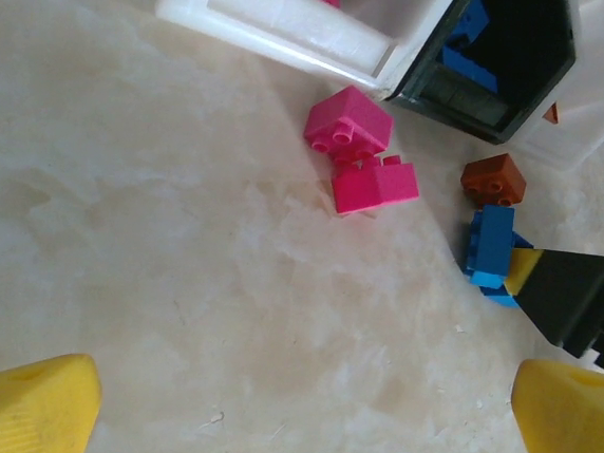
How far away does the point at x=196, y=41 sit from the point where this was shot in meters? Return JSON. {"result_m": 0.186}
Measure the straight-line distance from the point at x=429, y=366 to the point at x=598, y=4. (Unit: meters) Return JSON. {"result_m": 0.337}
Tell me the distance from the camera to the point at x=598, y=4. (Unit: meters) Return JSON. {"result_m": 0.348}
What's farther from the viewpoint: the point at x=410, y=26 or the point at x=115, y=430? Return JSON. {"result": "point at x=410, y=26"}
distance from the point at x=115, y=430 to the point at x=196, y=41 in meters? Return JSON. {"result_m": 0.161}
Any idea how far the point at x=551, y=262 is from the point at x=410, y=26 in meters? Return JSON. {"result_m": 0.162}
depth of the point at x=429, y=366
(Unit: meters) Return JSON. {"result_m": 0.255}
